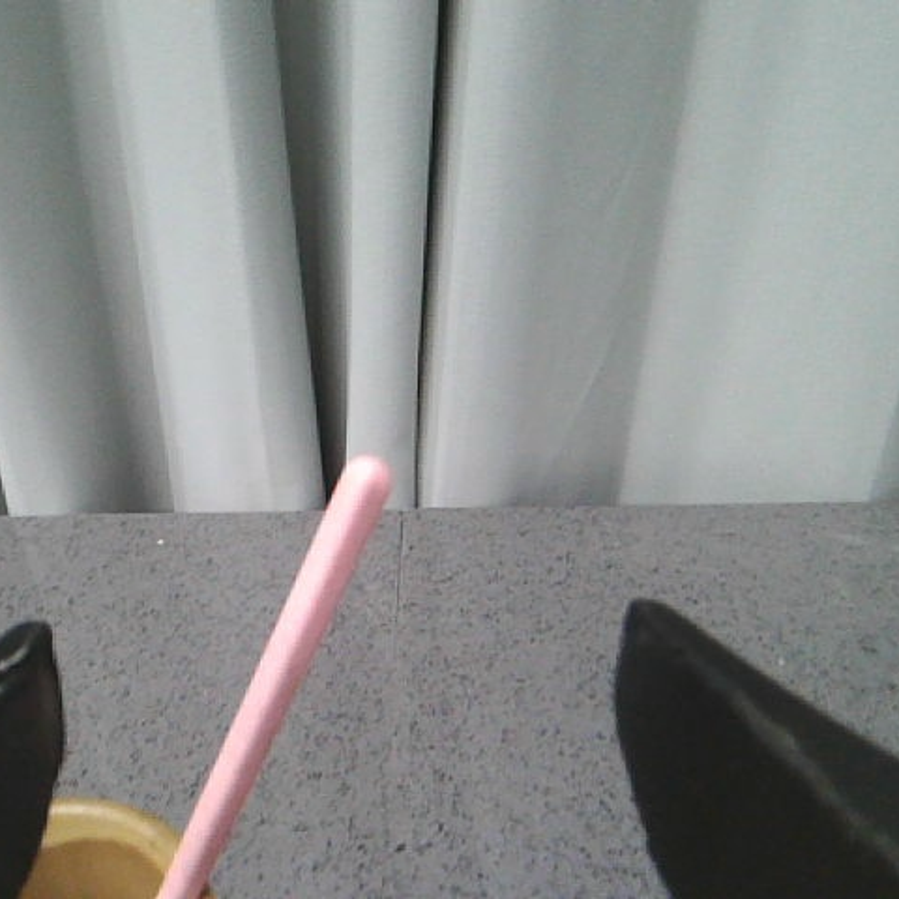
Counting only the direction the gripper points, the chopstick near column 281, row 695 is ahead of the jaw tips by 0.040 m.
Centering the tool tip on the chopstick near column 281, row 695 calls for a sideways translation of 0.012 m to the left.
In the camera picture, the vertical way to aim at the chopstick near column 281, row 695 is down.
